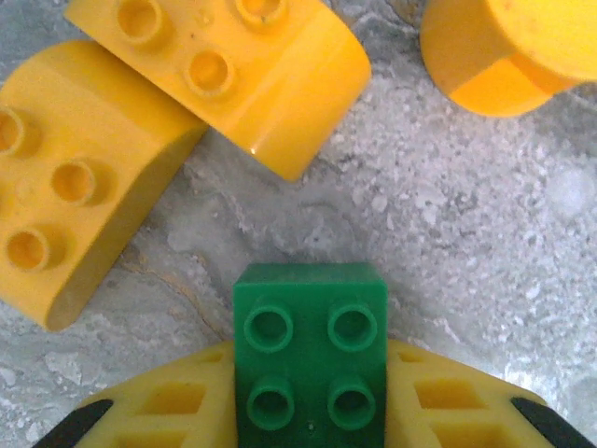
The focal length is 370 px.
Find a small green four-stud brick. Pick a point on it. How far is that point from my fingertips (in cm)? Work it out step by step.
Where the fingertips would meet: pixel (308, 362), depth ≈ 9.3 cm
Small green four-stud brick: pixel (310, 344), depth ≈ 7.2 cm
Forward = object depth - fingertip depth = 7.2 - 9.3 = -2.1 cm
Right of the fingertips ≈ 0.0 cm
Down from the fingertips ≈ -1.1 cm
Distance = √(forward² + right² + down²) = √((-2.1)² + 0.0² + (-1.1)²) = 2.4 cm
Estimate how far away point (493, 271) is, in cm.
9.3
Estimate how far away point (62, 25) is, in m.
0.088
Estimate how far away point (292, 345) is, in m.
0.072
